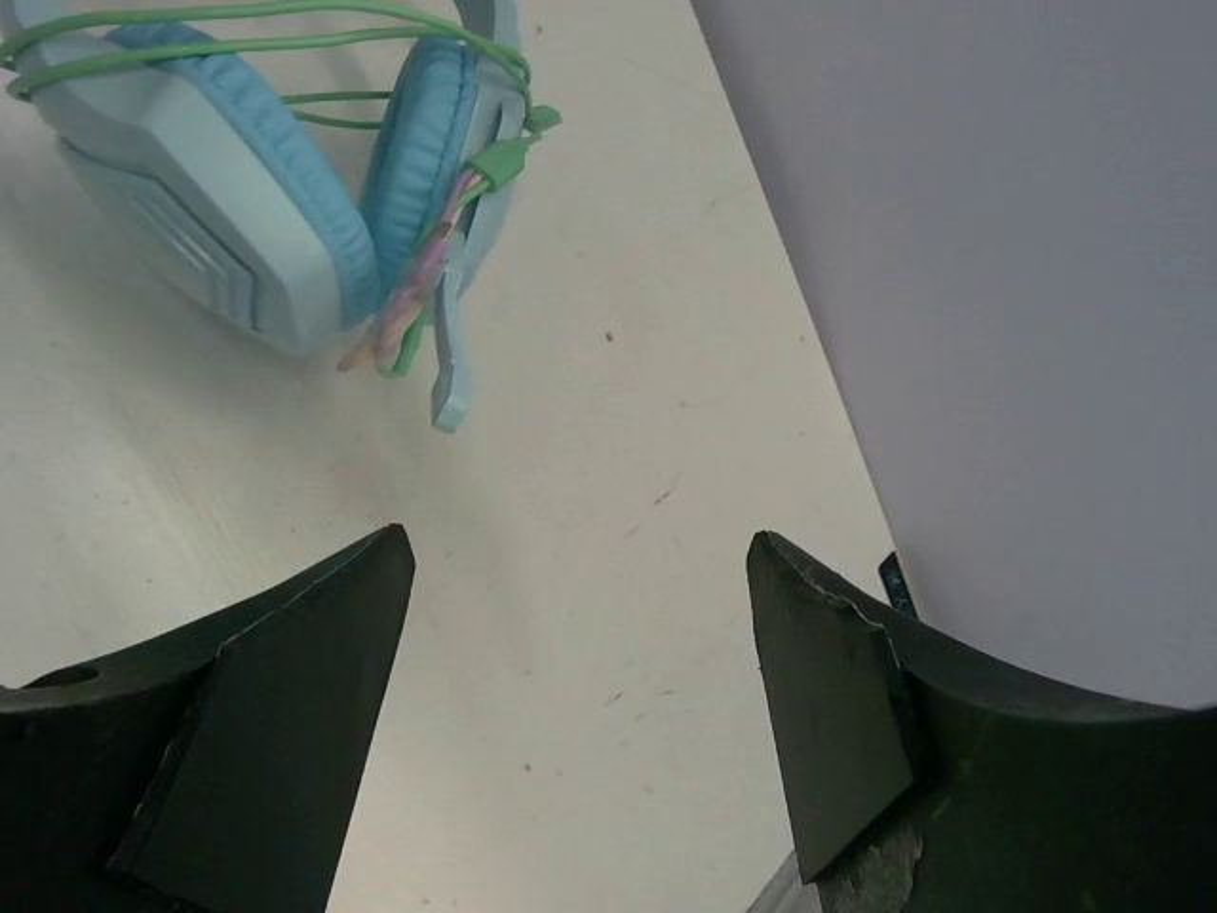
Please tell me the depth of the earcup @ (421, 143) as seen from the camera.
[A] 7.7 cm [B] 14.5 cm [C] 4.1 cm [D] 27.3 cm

D

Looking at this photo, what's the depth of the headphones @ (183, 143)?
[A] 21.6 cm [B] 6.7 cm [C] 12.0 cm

A

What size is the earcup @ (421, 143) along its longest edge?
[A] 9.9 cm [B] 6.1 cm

A

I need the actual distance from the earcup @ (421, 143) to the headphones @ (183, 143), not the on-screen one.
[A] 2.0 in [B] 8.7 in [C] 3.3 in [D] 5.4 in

C

